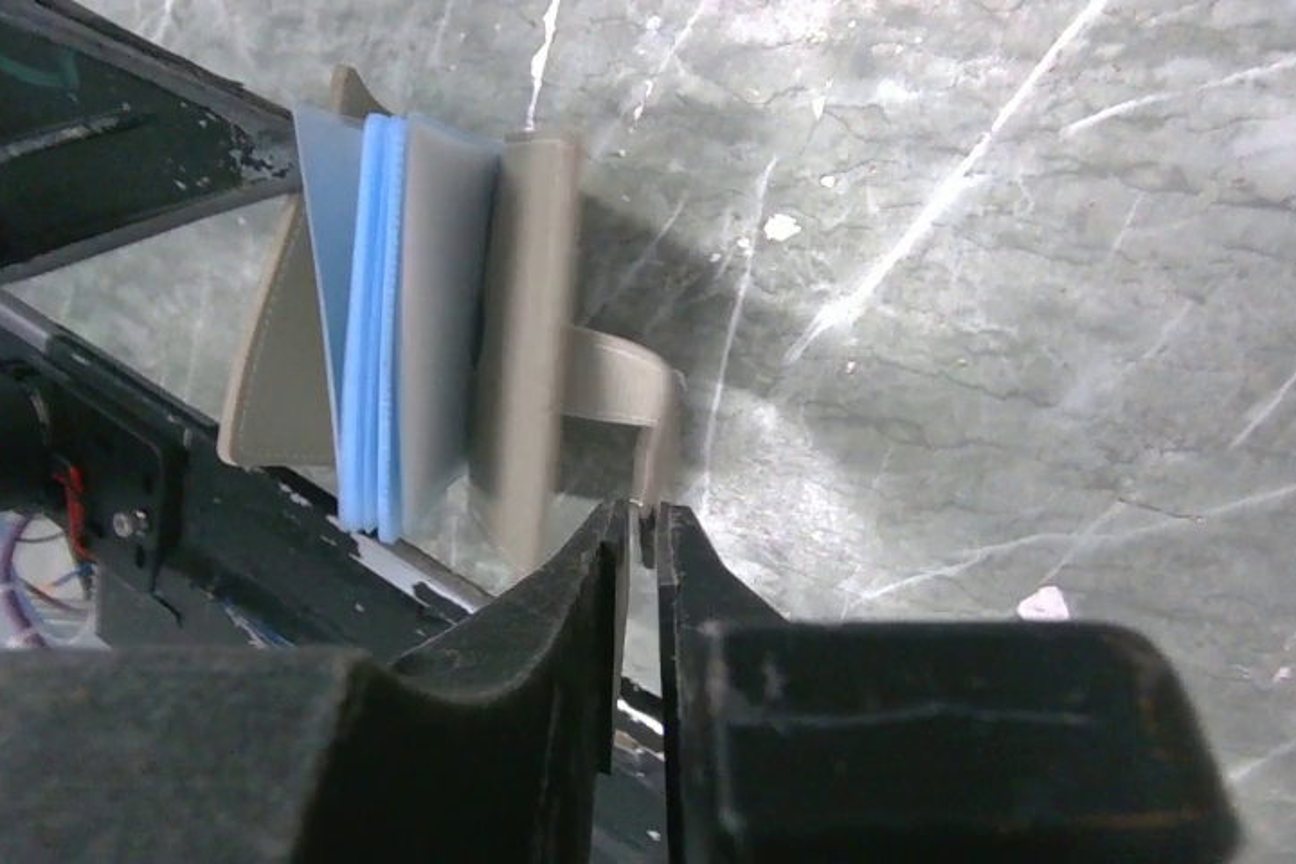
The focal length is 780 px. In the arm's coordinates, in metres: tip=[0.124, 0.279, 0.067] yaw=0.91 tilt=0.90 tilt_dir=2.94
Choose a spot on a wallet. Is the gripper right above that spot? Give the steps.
Wallet: pixel (414, 369)
Going straight down, the gripper lands at: (767, 482)
Gap right in the image ≈ -0.056 m
Gap up in the image ≈ 0.029 m
Image right, in the arm's axes = (cos(yaw), sin(yaw)) = (cos(0.91), sin(0.91)) = (0.614, 0.790)
Image up, in the arm's axes = (-sin(yaw), cos(yaw)) = (-0.790, 0.614)
Move = gap right × image right + gap up × image up = -0.056 × (0.614, 0.790) + 0.029 × (-0.790, 0.614) = (-0.057, -0.026) m
Goal = tip + move = (0.124, 0.279) + (-0.057, -0.026) = (0.067, 0.253) m
Length of the move = √((-0.057)² + (-0.026)²) = 0.063 m
Lined up (within 0.02 m)? 0.063 ≥ 0.02, so no
